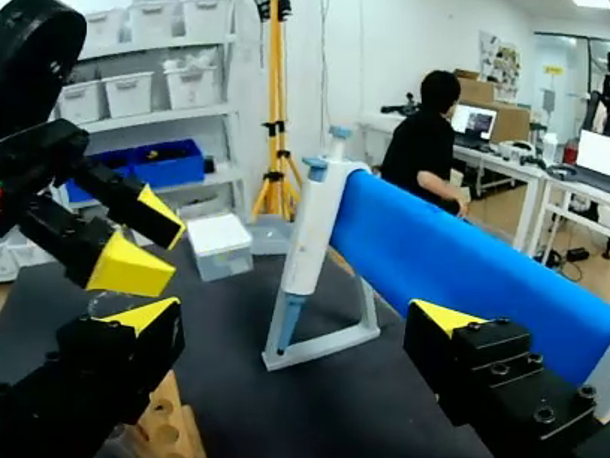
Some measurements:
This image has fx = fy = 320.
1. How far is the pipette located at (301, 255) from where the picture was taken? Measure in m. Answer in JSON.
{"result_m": 0.26}
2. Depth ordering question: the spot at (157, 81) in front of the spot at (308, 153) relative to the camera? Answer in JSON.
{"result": true}
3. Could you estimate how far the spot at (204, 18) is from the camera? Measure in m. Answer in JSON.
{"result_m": 1.41}
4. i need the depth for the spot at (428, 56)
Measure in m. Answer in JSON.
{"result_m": 2.81}
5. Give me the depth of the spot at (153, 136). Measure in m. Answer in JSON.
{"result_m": 2.03}
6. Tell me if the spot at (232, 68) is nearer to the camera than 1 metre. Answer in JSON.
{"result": false}
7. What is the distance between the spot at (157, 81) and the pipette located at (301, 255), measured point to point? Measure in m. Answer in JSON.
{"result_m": 1.83}
